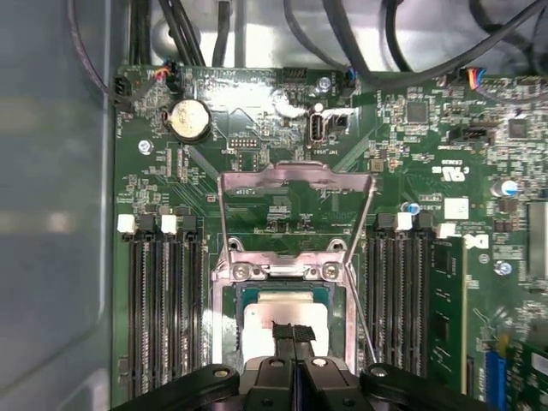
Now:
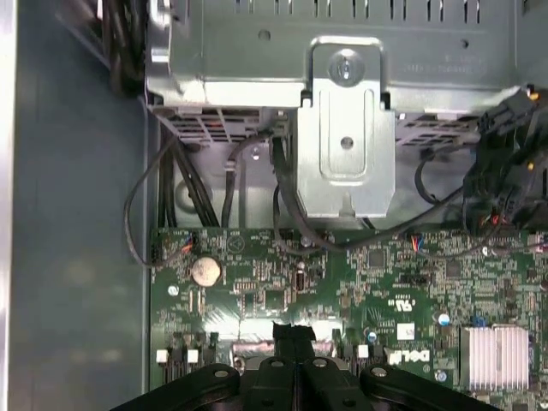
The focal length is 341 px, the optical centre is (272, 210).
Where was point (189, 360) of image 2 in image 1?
[164, 230]
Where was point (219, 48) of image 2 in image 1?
out of view
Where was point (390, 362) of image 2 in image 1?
[442, 236]
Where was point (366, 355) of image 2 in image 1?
[408, 227]
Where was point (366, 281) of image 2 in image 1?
[404, 140]
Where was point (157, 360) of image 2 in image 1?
[120, 229]
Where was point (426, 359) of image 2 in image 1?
[484, 246]
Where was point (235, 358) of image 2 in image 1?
[229, 240]
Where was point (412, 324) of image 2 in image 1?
[464, 200]
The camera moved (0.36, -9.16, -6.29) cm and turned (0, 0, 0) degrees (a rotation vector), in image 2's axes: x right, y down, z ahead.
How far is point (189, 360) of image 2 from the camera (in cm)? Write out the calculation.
Match in image 1: (164, 230)
Lens distortion: small
With the camera's turn undone = (164, 230) rotated by (0, 0, 0) degrees = (164, 230)
Parallax in y = 230 − 360 = -130 px
Pixels from centre = 230 − 210 = 20 px
Depth = (focal length × move down − pixels from centre × move ahead) / parallax = (341 × (-9.16) − 20 × (-6.29)) / (-130) = (-3123.56 − (-125.8)) / (-130) = -2997.76 / (-130) = 23.1 cm
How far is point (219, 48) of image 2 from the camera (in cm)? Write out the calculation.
Match in image 1: out of view, so can't triangulate
Estimated depth ≈ 16.5 cm
